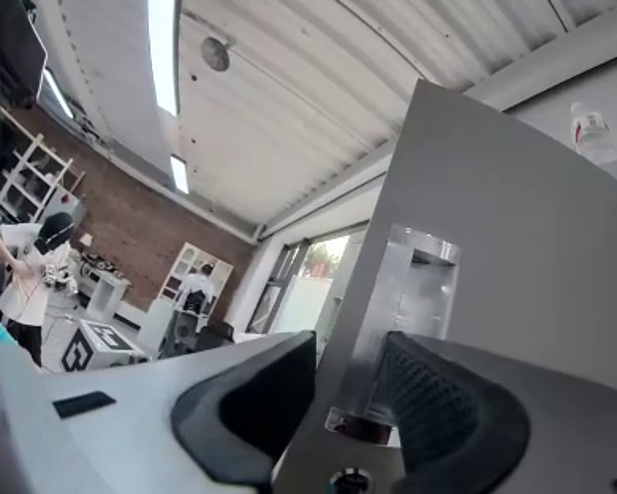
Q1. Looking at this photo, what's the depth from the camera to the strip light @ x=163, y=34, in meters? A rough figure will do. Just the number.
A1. 0.96

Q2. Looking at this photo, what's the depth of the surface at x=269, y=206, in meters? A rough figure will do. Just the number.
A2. 3.75

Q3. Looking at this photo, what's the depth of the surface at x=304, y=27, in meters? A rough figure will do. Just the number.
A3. 1.02

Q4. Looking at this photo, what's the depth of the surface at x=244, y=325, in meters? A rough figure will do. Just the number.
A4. 3.99

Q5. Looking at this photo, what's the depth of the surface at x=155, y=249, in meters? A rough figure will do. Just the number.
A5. 4.40

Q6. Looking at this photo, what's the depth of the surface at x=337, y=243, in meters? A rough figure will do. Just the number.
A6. 2.63

